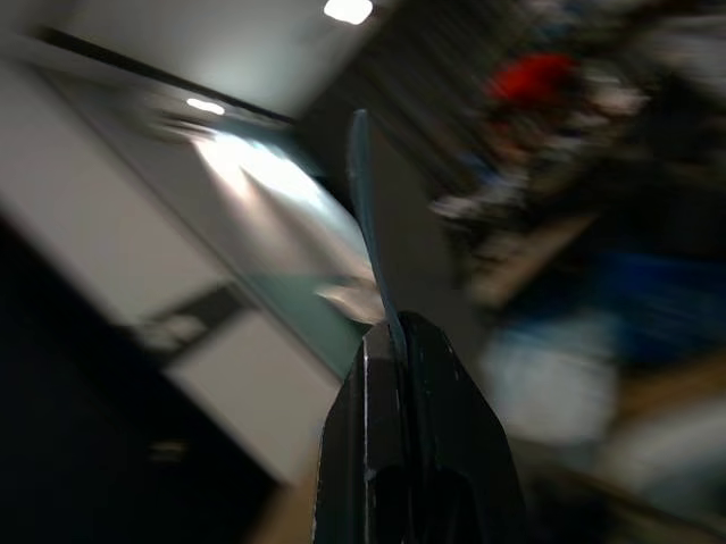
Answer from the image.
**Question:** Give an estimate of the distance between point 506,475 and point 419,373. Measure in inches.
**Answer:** 0.8 in

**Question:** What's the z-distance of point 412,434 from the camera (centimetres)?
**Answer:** 6.9 cm

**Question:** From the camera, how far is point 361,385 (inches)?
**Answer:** 3.1 in

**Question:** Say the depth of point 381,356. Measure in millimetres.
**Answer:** 86 mm

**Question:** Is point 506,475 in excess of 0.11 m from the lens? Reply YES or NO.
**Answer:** NO

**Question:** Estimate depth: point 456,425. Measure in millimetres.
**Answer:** 69 mm

